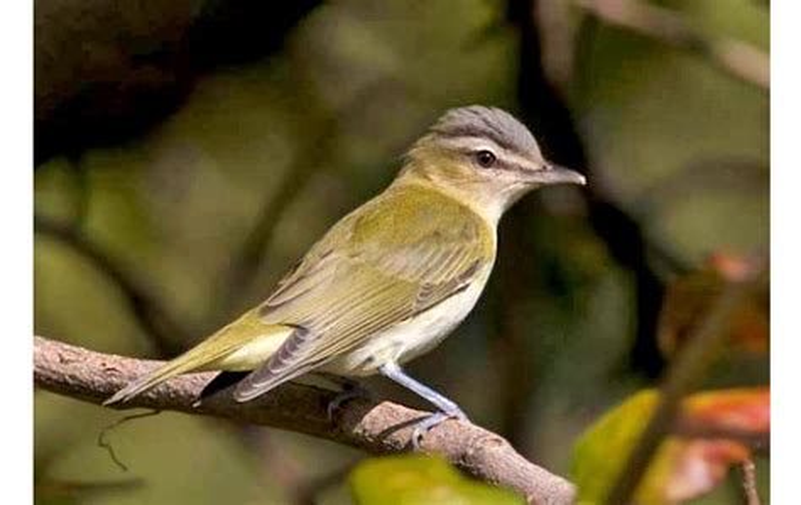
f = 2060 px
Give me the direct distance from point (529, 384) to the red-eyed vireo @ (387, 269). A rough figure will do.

They're about 44 millimeters apart.

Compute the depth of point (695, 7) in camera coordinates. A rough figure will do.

Maybe 471 millimeters.

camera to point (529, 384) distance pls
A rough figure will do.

Depth: 478 millimeters.

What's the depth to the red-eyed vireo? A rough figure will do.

491 millimeters or so.

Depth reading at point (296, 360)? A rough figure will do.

Roughly 463 millimeters from the viewpoint.

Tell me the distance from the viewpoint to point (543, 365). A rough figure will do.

Somewhere near 478 millimeters.

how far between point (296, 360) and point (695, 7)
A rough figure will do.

121 millimeters

